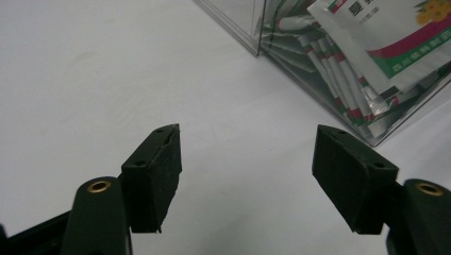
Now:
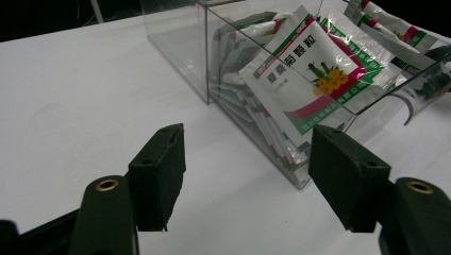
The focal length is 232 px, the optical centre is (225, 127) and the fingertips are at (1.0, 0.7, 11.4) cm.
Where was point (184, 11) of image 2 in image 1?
out of view
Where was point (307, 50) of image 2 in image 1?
out of view
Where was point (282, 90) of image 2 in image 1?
[369, 23]
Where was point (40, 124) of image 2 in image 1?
[79, 71]
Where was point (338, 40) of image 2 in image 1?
out of view
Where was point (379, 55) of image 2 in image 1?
out of view
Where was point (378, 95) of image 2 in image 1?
out of view
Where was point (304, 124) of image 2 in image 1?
[395, 64]
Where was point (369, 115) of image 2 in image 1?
out of view
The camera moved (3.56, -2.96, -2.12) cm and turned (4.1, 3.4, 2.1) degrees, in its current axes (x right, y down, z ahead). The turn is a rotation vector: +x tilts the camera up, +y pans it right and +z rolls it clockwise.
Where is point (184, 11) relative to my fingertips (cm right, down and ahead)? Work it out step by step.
Match in image 1: out of view, so can't triangulate
Depth ≈ 21.9 cm
Right of the camera ≈ -3.9 cm
Down from the camera ≈ -11.1 cm
From the fingertips = (right, down, depth) - fingertips = (-3.9, -11.1, 21.9) - (1.0, 0.7, 11.4) = (-4.9, -11.8, 10.5) cm
Between the fingers? no
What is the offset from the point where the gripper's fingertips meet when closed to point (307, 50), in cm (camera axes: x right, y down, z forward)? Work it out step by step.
Match in image 1: out of view, so can't triangulate
Depth ≈ 16.1 cm
Right of the camera = (x - centre x) × depth / focal length = (307 - 225) × 16.1 / 232 = 5.7 cm
Down from the camera = (y - centre y) × depth / focal length = (50 - 127) × 16.1 / 232 = -5.3 cm
From the fingertips = (right, down, depth) - fingertips = (5.7, -5.3, 16.1) - (1.0, 0.7, 11.4) = (4.7, -6.0, 4.7) cm
Between the fingers? no
